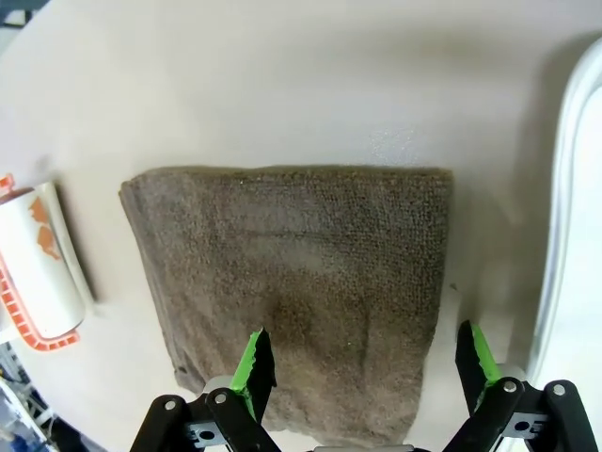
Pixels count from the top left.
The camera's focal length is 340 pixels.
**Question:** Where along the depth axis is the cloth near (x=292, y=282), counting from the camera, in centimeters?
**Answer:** Roughly 15.4 centimeters

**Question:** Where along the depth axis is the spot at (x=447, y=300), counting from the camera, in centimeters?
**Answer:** Roughly 13.7 centimeters

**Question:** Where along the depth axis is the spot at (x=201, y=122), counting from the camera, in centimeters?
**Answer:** Roughly 15.1 centimeters

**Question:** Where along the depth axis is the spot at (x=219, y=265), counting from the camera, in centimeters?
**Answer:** Roughly 16.6 centimeters

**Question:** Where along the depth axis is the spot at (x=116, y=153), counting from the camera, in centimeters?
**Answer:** Roughly 17.9 centimeters

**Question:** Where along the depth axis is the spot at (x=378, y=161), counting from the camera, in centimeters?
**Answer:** Roughly 12.8 centimeters

